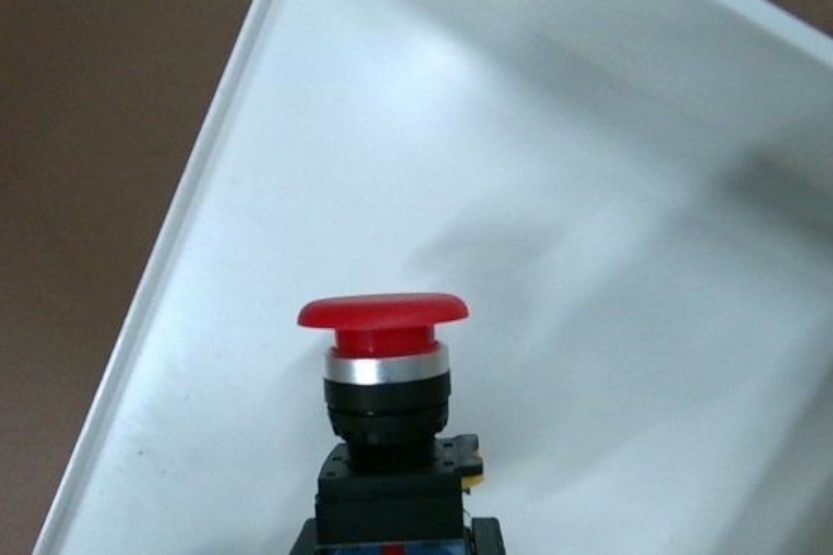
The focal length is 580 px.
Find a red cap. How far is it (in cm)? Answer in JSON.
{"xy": [378, 325], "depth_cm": 12.4}
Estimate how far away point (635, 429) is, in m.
0.199
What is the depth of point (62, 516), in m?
0.197
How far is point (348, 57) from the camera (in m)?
0.171
